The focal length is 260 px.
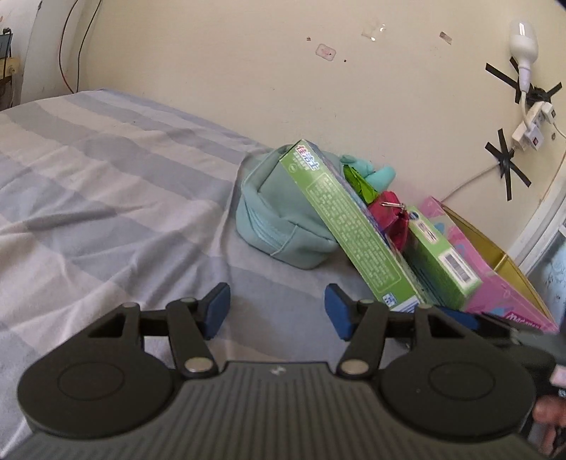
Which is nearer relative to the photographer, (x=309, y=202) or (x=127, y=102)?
(x=309, y=202)

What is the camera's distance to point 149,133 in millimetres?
311

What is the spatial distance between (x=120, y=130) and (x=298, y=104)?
1.031 feet

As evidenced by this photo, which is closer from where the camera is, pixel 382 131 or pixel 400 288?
pixel 400 288

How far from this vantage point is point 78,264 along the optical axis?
0.127 m

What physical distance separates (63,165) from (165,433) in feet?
0.830

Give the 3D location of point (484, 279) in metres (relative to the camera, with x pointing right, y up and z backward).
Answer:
(0.253, -0.061, -0.244)

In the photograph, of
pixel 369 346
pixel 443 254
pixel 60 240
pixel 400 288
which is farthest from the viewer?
pixel 443 254

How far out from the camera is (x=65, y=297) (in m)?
0.108

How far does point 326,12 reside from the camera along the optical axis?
1.164 feet

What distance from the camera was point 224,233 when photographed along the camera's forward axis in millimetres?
214

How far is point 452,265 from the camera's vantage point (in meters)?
0.211

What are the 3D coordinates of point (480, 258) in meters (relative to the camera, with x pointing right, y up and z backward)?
(0.254, -0.037, -0.255)

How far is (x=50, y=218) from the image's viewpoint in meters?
0.136

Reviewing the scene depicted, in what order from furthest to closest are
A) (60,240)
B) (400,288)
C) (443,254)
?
1. (443,254)
2. (400,288)
3. (60,240)

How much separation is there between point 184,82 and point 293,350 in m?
0.502

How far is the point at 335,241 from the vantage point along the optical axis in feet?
0.694

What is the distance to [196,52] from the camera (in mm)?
409

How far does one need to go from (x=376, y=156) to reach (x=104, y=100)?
0.531m

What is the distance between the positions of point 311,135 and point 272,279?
369 millimetres

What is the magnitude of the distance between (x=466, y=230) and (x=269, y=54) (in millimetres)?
564

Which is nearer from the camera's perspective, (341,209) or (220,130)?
(341,209)

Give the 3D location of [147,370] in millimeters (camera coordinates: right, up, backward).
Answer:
(-32, -36, -54)
